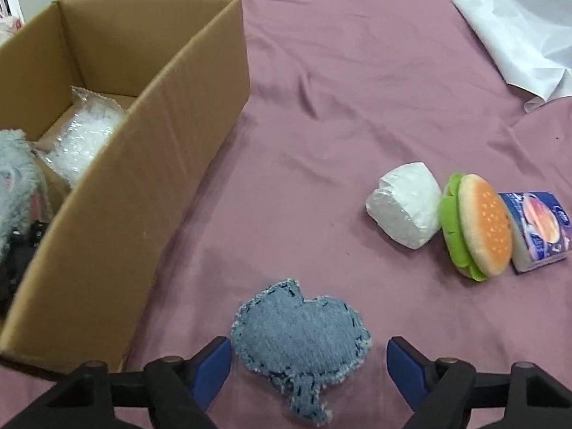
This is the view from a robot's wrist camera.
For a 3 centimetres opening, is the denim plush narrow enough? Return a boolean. false
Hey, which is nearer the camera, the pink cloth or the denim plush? the denim plush
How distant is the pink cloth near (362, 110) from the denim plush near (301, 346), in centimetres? 17.8 centimetres
